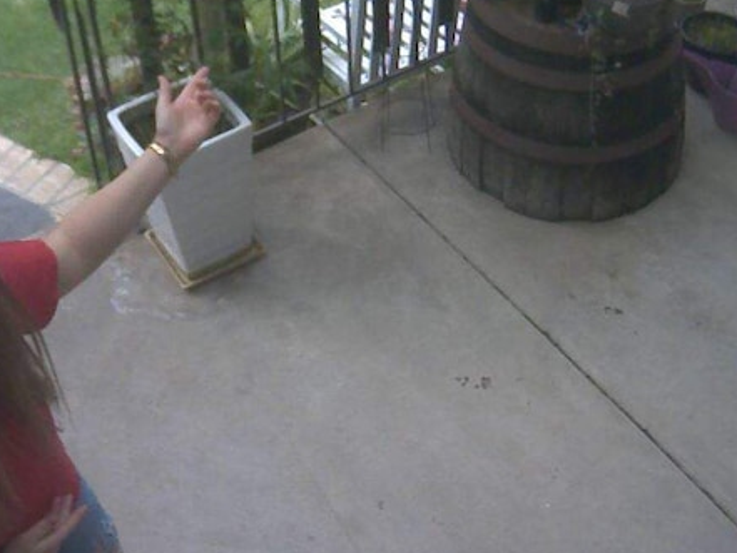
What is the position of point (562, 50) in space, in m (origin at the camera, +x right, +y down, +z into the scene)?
(0.49, -0.57, 3.13)

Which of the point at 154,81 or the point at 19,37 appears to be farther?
the point at 19,37

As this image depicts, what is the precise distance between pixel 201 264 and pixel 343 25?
173 cm

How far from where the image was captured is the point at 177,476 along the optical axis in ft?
9.41

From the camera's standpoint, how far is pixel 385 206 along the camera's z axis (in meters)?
3.54

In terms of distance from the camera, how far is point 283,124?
3.73 meters

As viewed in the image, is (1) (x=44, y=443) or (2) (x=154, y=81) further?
(2) (x=154, y=81)

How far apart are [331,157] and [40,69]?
2135 millimetres

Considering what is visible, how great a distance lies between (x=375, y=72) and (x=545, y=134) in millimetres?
774

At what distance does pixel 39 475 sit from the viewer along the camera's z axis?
5.93 ft

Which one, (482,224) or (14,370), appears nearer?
(14,370)

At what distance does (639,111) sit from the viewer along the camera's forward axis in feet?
10.8

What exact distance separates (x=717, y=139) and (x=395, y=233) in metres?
1.05

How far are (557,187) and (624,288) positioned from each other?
33 centimetres

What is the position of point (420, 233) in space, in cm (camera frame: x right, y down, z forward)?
(14, -12, 345)

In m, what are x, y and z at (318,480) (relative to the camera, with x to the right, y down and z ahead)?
(-0.11, 0.46, 2.85)

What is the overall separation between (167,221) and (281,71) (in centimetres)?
70

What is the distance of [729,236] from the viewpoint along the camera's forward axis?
3.42 metres

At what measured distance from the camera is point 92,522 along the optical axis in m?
2.01

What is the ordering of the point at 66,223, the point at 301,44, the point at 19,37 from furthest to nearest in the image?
the point at 19,37 → the point at 301,44 → the point at 66,223

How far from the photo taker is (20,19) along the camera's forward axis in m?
5.67

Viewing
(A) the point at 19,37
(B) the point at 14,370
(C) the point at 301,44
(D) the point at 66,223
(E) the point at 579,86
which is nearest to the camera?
(B) the point at 14,370

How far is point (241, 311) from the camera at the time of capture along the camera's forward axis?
3.24 metres
